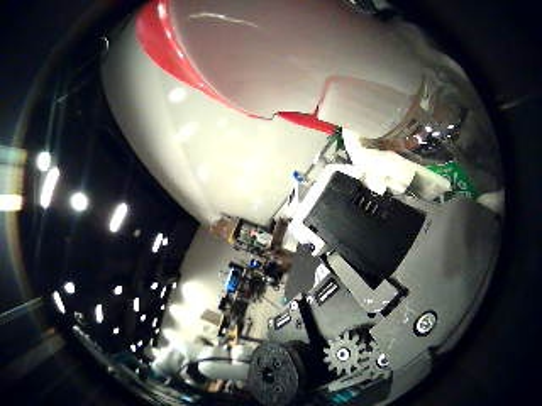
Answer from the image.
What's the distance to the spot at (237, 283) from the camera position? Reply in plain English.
From the lens, the spot at (237, 283) is about 4.40 meters away.
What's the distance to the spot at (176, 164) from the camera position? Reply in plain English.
From the lens, the spot at (176, 164) is about 1.95 meters away.
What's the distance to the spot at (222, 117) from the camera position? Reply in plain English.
From the lens, the spot at (222, 117) is about 0.82 meters away.
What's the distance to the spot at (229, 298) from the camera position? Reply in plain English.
From the lens, the spot at (229, 298) is about 4.56 meters away.
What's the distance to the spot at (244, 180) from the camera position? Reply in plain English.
From the lens, the spot at (244, 180) is about 1.43 meters away.
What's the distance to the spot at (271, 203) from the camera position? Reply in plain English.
From the lens, the spot at (271, 203) is about 1.65 meters away.
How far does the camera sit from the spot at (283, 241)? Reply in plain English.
The range from the camera to the spot at (283, 241) is 1.57 meters.
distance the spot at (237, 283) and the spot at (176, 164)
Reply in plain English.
Measured in 3D, the distance from the spot at (237, 283) to the spot at (176, 164) is 4.61 meters.
